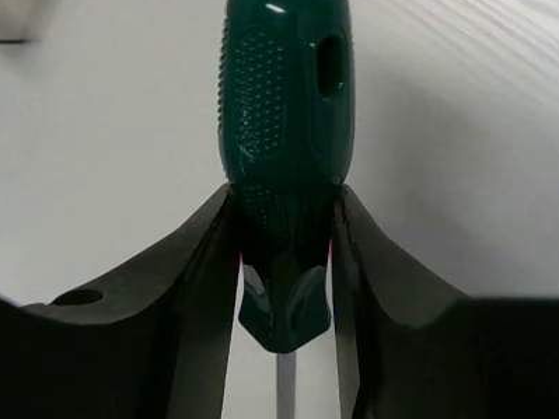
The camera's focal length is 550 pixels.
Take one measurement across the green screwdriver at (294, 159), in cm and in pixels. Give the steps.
Real span ≈ 3.0 cm
Edges: (222, 159), (349, 159)
Span in the image = 349 − 222 = 127 px
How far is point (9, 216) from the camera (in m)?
0.320
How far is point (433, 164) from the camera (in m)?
0.230
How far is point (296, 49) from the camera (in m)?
0.113
